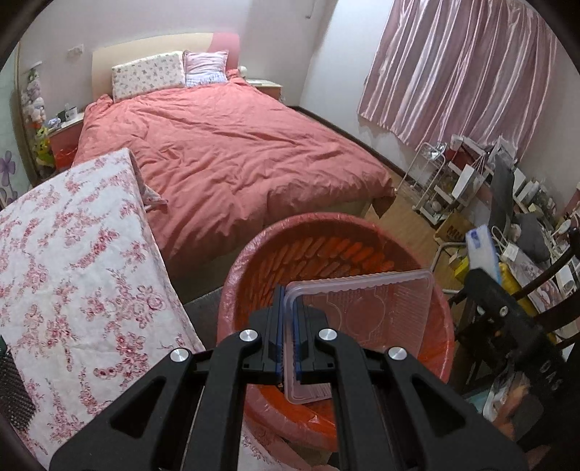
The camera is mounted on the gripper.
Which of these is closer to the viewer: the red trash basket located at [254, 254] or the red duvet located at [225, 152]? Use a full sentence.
Between the red trash basket located at [254, 254] and the red duvet located at [225, 152], the one closer to the camera is the red trash basket.
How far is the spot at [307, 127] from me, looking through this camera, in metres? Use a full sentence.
The distance from the camera to the spot at [307, 127] is 1.194 m.
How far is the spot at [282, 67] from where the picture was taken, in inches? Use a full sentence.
The estimated depth of the spot at [282, 67] from the camera is 87.4 in.
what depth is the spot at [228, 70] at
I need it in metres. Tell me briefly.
The spot at [228, 70] sits 1.765 m from the camera.
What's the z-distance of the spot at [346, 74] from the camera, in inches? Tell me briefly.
The depth of the spot at [346, 74] is 83.3 in.
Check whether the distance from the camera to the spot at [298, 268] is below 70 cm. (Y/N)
Y.
